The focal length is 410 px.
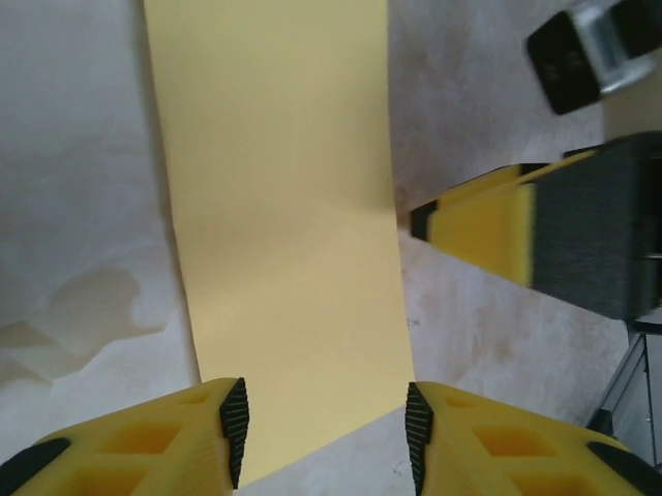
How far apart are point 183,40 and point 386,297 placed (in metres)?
0.147

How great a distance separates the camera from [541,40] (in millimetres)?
187

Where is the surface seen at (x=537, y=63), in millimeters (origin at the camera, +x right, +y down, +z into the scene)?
(103, -91, 195)

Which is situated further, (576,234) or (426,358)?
(426,358)

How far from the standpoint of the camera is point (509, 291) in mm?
309

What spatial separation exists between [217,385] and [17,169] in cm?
8.6

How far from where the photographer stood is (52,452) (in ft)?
0.198

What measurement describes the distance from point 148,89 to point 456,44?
0.210m

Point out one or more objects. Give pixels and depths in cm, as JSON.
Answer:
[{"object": "paper", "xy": [279, 207], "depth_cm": 17.1}]

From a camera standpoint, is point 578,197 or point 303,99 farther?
point 303,99

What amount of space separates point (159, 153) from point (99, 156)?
0.019 m

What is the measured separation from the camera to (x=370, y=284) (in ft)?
0.680

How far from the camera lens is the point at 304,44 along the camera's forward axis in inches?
7.10

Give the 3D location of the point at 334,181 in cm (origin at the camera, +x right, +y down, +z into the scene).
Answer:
(0.5, -3.3, 19.2)

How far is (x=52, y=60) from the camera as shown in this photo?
11.8 cm

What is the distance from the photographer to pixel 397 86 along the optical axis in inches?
8.79

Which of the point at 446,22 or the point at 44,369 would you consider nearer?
the point at 44,369

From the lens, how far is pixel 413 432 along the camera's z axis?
3.64 inches
